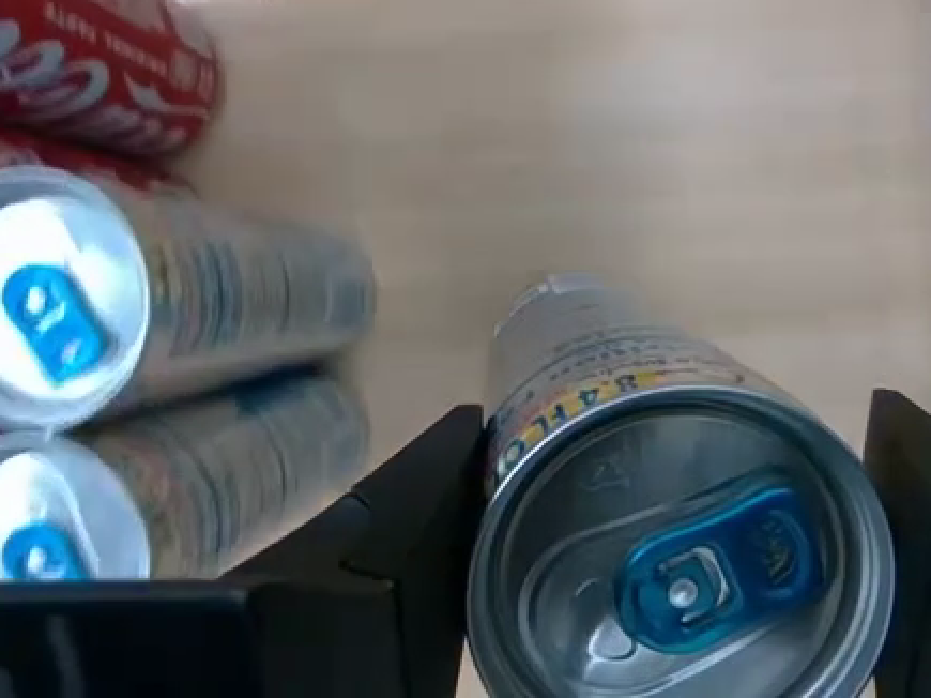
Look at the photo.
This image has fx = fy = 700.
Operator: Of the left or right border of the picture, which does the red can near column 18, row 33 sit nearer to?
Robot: left
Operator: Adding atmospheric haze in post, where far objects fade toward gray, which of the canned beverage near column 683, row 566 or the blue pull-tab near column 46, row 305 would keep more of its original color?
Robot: the canned beverage
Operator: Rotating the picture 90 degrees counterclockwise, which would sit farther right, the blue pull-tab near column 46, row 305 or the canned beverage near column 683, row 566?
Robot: the canned beverage
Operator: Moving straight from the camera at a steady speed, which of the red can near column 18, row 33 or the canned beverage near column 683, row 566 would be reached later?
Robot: the red can
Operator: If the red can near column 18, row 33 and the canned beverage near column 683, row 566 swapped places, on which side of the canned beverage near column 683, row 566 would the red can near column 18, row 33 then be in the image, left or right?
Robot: right
